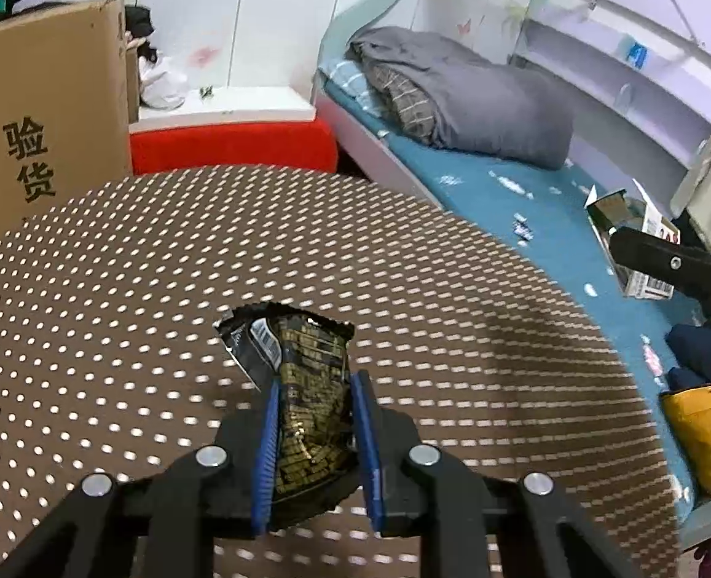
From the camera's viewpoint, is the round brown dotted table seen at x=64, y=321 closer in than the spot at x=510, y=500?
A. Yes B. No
B. No
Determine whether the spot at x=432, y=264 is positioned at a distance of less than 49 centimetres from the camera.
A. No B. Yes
B. Yes
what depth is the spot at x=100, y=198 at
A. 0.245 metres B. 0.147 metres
A. 0.245 metres
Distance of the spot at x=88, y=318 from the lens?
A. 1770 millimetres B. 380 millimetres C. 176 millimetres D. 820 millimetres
C. 176 millimetres
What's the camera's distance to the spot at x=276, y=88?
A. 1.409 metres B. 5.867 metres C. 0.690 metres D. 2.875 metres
A. 1.409 metres
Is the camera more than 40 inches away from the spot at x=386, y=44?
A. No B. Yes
B. Yes
